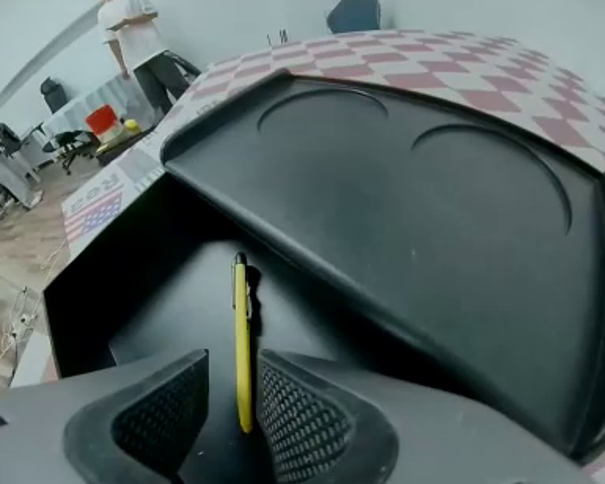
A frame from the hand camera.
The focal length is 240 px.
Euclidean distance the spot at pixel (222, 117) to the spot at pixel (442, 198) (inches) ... 5.7
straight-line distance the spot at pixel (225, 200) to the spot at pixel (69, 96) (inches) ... 145.4
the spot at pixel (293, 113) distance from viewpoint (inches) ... 6.0
